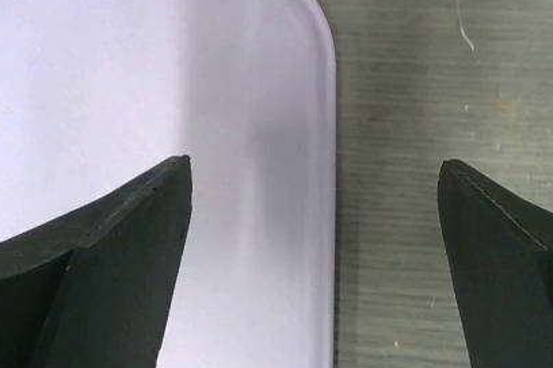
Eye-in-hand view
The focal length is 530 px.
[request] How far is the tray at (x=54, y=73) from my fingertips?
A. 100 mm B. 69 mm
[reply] A
